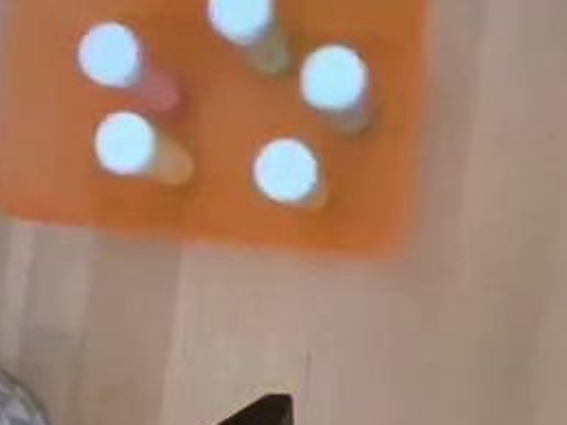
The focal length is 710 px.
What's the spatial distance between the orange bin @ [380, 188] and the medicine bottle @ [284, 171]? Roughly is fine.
7 cm

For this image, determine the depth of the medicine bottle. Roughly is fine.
30 cm

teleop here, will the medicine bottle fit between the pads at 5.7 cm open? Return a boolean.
true

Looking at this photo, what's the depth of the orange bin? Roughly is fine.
36 cm

